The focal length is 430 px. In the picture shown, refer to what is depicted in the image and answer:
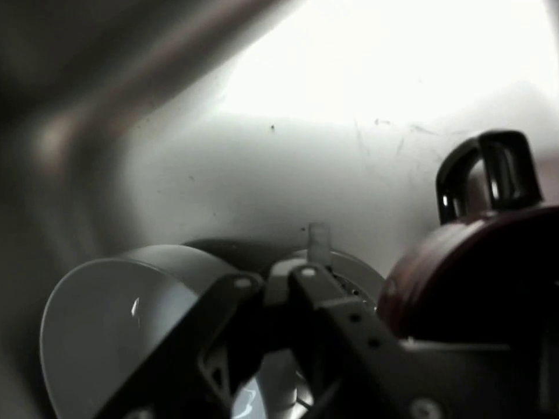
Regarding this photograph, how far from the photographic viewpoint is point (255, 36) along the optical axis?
252 mm

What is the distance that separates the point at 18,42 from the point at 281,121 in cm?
15.7

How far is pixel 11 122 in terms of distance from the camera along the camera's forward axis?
31.2 cm

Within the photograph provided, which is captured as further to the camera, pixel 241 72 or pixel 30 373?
pixel 30 373

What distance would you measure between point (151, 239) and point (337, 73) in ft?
0.62

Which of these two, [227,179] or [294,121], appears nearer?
[294,121]

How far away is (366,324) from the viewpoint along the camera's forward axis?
0.308ft

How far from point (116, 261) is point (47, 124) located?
130 millimetres

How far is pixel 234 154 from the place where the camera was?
0.28 meters

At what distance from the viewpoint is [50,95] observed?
1.006 feet

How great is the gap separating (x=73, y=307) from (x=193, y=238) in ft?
0.29

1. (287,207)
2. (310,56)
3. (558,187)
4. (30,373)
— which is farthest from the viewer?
(30,373)

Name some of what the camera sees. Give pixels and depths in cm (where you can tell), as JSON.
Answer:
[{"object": "black handle", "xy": [489, 169]}, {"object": "pale bowl", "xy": [108, 326], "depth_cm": 32.1}, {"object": "cup", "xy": [516, 262], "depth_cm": 12.7}]

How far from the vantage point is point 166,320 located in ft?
1.09

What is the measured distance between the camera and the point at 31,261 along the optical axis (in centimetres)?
33.7

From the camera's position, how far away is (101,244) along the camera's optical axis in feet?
1.16

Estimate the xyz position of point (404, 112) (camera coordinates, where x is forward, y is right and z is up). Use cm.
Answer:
(22.1, 6.6, 5.1)

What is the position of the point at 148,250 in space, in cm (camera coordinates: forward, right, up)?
(27.9, -8.3, -2.6)
